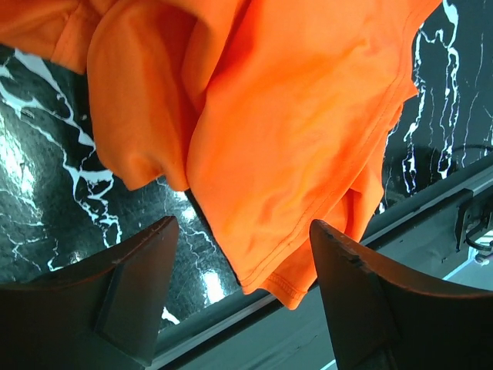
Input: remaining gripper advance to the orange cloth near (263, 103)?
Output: 4.8 cm.
